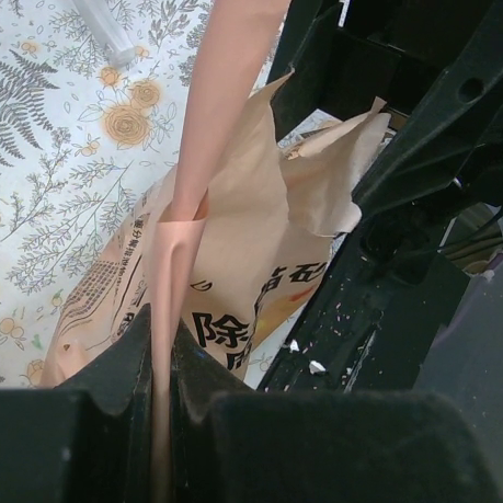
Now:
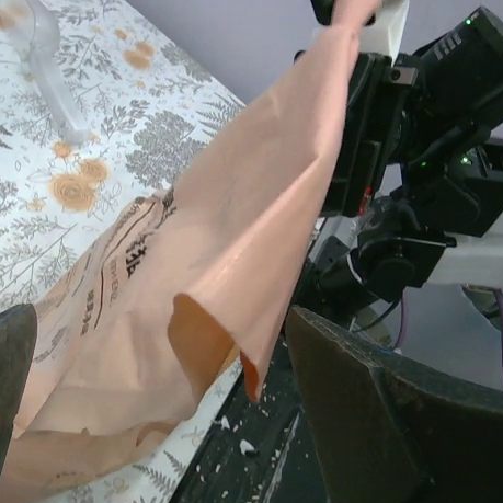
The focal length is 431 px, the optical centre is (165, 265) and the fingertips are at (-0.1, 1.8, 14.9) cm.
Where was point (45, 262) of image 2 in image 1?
[106, 208]
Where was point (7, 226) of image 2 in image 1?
[65, 177]
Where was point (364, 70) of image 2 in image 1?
out of view
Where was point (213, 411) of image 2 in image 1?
[281, 337]
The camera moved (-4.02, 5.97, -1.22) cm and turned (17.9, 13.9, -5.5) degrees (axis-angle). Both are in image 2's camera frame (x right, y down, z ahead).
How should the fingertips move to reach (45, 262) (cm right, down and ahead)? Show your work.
Match in image 1: (106, 208)
Lens distortion: small
Without the rotation = (106, 208) rotated by (-17.9, -13.9, 5.5) degrees = (-8, 334)
Shift in y = 334 - 262 = 72 px
Pixels from centre = 334 - 265 = 69 px
Depth = (focal length · move down - pixels from centre · move ahead) / shift = (431 · 5.97 - 69 · (-1.22)) / 72 = (2573.07 - (-84.18)) / 72 = 2657.25 / 72 = 36.9 cm
Right of the camera = (x - centre x) · depth / focal length = (45 - 165) · 36.9 / 431 = -10.3 cm
Down from the camera = (y - centre y) · depth / focal length = (262 - 265) · 36.9 / 431 = -0.3 cm
Offset = (right, down, depth) - fingertips = (-10.3, -0.3, 36.9) - (-0.1, 1.8, 14.9) = (-10.2, -2.1, 22.0) cm
Between the fingers? no
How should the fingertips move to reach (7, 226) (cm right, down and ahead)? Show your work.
Match in image 1: (65, 177)
Lens distortion: small
Without the rotation = (65, 177) rotated by (-17.9, -13.9, 5.5) degrees = (-48, 297)
Shift in y = 297 - 226 = 71 px
Pixels from centre = 297 - 265 = 32 px
Depth = (focal length · move down - pixels from centre · move ahead) / shift = (431 · 5.97 - 32 · (-1.22)) / 71 = (2573.07 - (-39.04)) / 71 = 2612.11 / 71 = 36.8 cm
Right of the camera = (x - centre x) · depth / focal length = (7 - 165) · 36.8 / 431 = -13.5 cm
Down from the camera = (y - centre y) · depth / focal length = (226 - 265) · 36.8 / 431 = -3.3 cm
Offset = (right, down, depth) - fingertips = (-13.5, -3.3, 36.8) - (-0.1, 1.8, 14.9) = (-13.4, -5.1, 21.9) cm
Between the fingers? no
